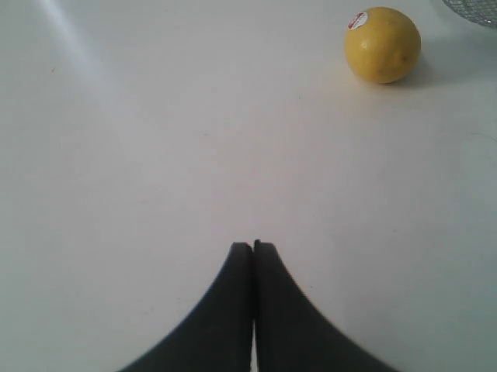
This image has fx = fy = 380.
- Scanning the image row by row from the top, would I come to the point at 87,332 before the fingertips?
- no
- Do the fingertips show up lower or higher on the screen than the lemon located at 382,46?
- lower
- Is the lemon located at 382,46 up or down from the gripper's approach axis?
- up
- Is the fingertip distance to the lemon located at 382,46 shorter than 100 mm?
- no
